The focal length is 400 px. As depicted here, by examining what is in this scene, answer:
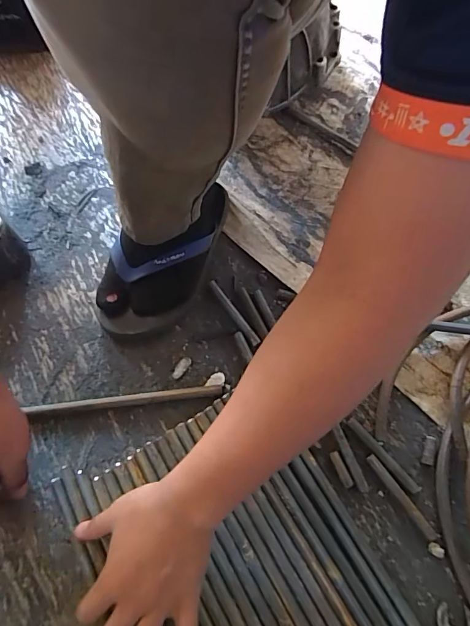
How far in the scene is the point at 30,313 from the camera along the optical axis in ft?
1.595

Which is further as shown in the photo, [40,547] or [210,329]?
[210,329]

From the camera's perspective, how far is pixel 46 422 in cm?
43.0

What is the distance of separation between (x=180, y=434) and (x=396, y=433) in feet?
0.763

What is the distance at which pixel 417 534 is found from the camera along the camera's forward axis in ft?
1.272

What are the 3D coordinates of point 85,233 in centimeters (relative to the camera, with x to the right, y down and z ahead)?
(-20.3, -10.8, 54.4)

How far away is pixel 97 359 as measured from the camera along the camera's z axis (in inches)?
18.30

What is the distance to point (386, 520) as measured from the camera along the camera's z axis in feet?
1.294

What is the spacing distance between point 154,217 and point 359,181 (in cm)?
22.6

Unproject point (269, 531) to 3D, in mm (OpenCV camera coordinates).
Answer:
(32, 206, 378)

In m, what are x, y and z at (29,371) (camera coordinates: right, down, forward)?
(-0.233, 0.067, 0.455)

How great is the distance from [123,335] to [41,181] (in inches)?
11.15

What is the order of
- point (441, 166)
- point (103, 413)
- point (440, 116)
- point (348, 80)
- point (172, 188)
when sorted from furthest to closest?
point (348, 80), point (103, 413), point (172, 188), point (441, 166), point (440, 116)

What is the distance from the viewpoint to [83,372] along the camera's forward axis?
457 mm

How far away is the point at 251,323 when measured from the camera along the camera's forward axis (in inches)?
19.08

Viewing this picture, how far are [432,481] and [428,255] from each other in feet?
0.977

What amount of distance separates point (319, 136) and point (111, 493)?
0.577 metres

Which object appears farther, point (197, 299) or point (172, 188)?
point (197, 299)

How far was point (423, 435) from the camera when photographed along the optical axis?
1.408ft

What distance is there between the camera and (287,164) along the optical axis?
0.601m

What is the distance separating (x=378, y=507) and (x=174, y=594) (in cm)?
21.1

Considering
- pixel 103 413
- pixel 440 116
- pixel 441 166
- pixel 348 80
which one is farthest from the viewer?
pixel 348 80

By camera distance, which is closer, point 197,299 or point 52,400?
point 52,400
